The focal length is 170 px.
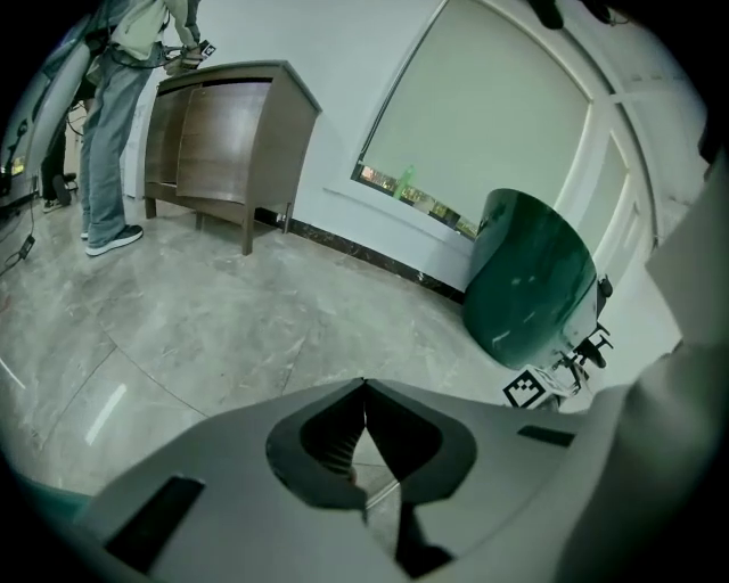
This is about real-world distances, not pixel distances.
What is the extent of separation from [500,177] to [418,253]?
2.935 ft

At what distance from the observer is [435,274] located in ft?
3.852

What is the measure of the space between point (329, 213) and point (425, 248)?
656mm

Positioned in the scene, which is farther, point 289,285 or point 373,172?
point 373,172

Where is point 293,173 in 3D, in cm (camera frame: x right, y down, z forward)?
(-38.4, -65.0, 79.0)

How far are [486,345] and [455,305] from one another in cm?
42.0

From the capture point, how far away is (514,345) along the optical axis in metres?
0.705

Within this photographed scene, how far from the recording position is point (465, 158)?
35.58 inches

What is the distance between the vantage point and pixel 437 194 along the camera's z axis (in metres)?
1.050

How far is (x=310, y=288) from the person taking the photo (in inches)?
26.16

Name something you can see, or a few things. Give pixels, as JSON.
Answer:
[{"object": "standing person", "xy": [115, 115]}, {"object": "wooden cabinet", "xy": [227, 137]}]

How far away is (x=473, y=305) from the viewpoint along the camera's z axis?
2.911 ft

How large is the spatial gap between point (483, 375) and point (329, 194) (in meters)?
1.251

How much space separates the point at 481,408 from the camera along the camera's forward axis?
0.064 metres

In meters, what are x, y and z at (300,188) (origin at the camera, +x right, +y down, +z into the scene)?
(-0.388, -0.638, 0.922)

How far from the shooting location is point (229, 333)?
14.44 inches

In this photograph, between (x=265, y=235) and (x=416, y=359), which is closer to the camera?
(x=416, y=359)

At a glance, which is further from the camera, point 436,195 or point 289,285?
point 436,195
